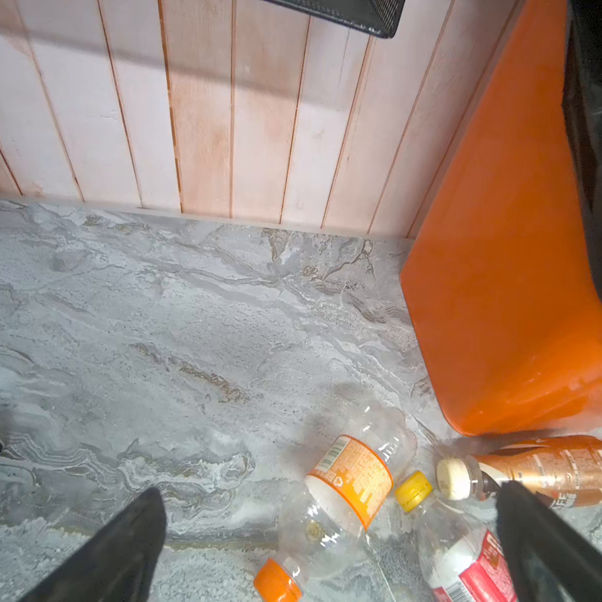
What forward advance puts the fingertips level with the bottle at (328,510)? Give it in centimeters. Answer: approx. 9.8 cm
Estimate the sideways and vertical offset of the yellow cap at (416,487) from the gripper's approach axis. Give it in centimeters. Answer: right: 7.0 cm / down: 15.1 cm
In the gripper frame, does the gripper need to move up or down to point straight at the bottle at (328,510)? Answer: down
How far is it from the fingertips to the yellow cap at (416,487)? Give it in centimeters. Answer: approx. 20.5 cm
